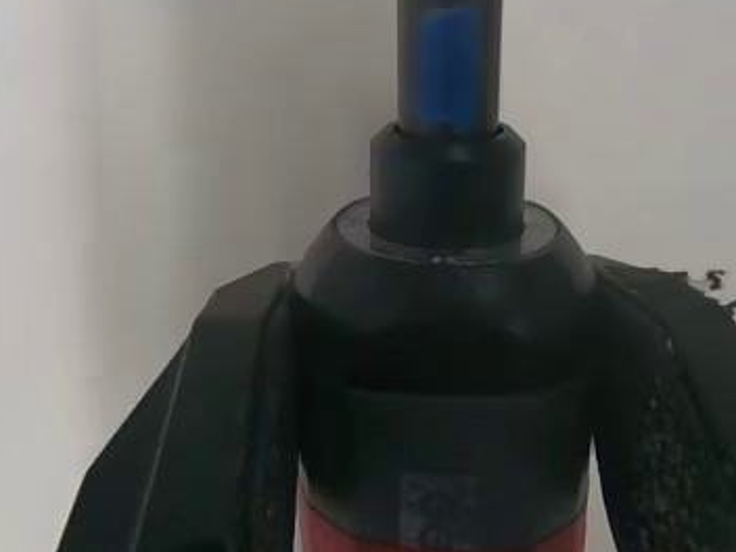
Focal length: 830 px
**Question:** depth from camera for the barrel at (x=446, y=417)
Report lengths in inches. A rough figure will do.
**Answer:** I'd estimate 3 in.

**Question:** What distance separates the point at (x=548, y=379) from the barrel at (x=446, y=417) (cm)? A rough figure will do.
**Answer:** Roughly 1 cm.

